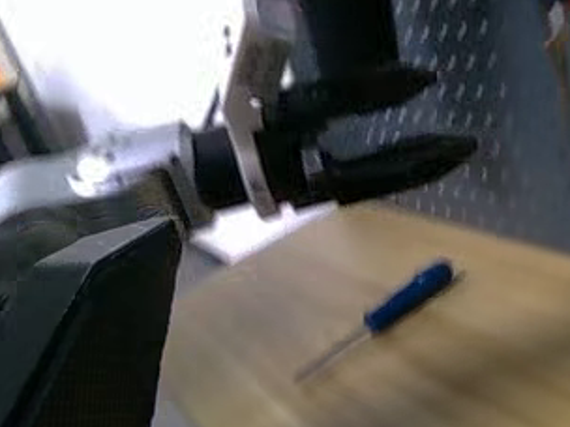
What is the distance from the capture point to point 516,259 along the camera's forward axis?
568 mm

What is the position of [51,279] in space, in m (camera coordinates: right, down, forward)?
(-0.024, 0.007, 0.078)

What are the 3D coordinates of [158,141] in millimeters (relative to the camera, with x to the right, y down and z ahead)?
(-65, -38, 392)

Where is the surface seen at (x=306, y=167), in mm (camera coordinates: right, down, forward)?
(11, -24, 379)

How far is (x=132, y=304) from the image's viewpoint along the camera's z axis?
3.34 inches

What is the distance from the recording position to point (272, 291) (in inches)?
27.89

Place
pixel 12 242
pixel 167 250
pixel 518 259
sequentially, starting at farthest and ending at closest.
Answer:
1. pixel 518 259
2. pixel 12 242
3. pixel 167 250

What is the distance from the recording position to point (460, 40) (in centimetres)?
54.4

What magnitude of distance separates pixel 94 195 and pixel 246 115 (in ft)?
0.28

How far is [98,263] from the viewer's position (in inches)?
3.14

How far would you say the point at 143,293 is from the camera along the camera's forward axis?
0.09m

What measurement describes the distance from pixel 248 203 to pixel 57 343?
0.33 meters

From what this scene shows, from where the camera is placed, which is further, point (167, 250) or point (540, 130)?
point (540, 130)

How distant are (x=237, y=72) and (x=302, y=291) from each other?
0.35m

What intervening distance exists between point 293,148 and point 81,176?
107mm

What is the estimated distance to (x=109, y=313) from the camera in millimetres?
78

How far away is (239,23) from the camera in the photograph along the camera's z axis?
1.141 ft

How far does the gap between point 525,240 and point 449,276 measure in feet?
0.24

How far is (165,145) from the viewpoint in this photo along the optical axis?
0.39 m

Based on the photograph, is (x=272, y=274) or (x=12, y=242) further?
(x=272, y=274)

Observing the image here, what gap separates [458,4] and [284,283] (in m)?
0.32

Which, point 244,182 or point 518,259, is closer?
point 244,182

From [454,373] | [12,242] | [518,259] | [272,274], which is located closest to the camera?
[12,242]
